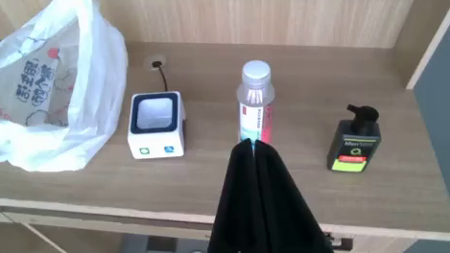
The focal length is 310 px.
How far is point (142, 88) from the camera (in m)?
0.719
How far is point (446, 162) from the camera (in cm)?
135.6
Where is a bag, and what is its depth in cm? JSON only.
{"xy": [44, 96], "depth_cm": 64.3}
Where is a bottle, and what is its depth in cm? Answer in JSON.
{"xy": [355, 144], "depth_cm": 51.3}
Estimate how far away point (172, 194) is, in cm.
56.3
